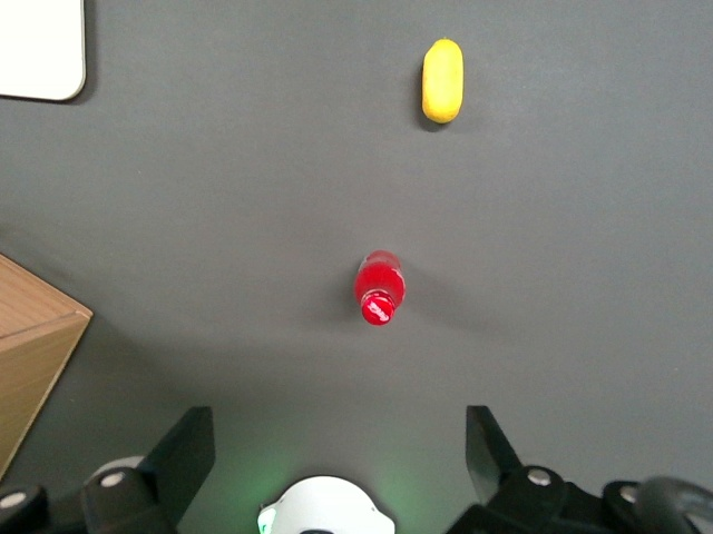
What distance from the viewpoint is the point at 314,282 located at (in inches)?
21.69

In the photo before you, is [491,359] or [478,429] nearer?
[478,429]

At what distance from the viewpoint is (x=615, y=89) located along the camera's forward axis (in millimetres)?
501

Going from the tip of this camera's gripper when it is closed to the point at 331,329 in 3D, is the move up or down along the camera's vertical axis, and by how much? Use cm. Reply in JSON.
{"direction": "down", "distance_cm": 2.8}

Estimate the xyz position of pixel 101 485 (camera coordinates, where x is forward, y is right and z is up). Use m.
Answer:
(0.097, -0.059, -0.050)

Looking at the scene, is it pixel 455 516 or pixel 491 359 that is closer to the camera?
pixel 491 359

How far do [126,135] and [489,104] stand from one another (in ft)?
1.453

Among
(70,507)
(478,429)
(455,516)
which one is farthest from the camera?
(455,516)

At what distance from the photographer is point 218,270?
0.552 meters

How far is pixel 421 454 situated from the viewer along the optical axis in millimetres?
591

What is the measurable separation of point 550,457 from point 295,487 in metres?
0.352

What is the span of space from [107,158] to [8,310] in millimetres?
208

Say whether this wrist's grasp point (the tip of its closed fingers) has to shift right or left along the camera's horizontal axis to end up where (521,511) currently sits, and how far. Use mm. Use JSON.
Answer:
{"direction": "right", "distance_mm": 42}

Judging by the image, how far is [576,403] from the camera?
0.572 meters

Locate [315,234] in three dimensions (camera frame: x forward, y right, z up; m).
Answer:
(0.540, -0.058, 0.042)

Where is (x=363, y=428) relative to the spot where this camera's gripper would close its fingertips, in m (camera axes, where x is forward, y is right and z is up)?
(0.431, 0.012, -0.168)

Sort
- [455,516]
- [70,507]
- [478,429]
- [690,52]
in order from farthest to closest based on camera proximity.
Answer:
1. [455,516]
2. [690,52]
3. [478,429]
4. [70,507]

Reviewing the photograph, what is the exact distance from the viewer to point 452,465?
59.3 cm

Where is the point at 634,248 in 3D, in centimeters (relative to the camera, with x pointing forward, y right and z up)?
(53.3, 34.1, 2.4)

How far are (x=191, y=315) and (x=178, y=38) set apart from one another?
1.116 feet

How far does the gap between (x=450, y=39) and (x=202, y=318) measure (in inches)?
18.20

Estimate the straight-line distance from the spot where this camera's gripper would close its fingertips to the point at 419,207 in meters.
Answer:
0.405

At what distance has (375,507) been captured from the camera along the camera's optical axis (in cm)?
59.3

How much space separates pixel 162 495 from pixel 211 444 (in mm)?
36

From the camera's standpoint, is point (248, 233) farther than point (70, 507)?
Yes

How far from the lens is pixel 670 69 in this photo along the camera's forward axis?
496mm

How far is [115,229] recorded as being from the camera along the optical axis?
0.546 m
